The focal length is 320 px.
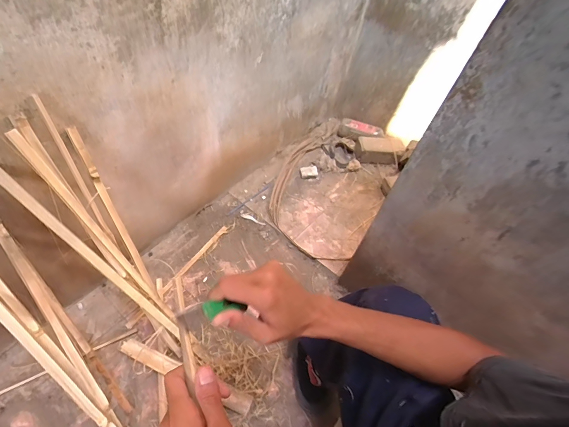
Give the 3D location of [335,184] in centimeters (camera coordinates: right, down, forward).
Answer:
(21.2, -12.4, 140.8)

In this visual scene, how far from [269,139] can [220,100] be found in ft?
1.333

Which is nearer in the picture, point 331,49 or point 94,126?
point 94,126

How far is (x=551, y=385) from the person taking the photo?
0.352m

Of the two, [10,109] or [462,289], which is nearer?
[10,109]

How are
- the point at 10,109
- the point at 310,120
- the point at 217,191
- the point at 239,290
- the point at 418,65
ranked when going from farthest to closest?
the point at 310,120, the point at 418,65, the point at 217,191, the point at 10,109, the point at 239,290

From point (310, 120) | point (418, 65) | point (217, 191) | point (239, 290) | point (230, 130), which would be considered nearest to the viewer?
point (239, 290)

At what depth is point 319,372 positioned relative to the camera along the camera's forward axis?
78.0 cm

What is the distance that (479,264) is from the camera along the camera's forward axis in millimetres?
725

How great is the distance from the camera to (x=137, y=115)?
772 mm

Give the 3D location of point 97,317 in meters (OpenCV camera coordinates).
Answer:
(-0.591, 0.329, 0.952)

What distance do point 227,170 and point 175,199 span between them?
252mm

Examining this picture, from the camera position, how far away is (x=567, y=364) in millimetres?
697

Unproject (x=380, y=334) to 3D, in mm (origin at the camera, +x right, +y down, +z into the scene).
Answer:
(120, 156, 428)

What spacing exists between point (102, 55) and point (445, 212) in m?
0.783

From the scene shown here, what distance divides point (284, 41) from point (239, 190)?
580 millimetres

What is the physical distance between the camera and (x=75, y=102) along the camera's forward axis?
0.636 meters

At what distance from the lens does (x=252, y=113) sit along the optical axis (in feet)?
3.781

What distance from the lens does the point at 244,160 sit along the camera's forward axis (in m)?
1.301

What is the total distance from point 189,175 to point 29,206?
20.05 inches

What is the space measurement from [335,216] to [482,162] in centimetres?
71.7

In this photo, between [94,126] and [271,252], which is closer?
[94,126]

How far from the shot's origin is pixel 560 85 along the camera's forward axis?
49.0cm
